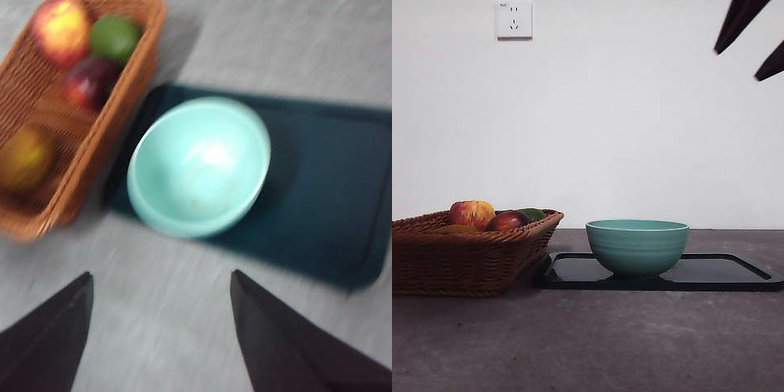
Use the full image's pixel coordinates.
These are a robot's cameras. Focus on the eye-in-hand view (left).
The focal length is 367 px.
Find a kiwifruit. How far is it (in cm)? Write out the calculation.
Location: (23, 158)
Edge pixels: (4, 187), (46, 133)
Span in the image = √((46 - 4)² + (187 - 133)²) = 68 px
Actual span ≈ 7.7 cm
Distance from the camera = focal length · actual span / span in the image = 367 · 7.7 / 68 = 41.6 cm
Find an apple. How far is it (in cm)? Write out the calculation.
Location: (62, 29)
Edge pixels: (35, 34), (89, 34)
Span in the image = 89 - 35 = 54 px
Actual span ≈ 6.5 cm
Distance from the camera = focal length · actual span / span in the image = 367 · 6.5 / 54 = 44.2 cm
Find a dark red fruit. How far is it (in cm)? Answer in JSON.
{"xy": [90, 82], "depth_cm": 39.4}
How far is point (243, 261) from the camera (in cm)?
32.5
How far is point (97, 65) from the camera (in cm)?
40.2
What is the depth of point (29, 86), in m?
0.478
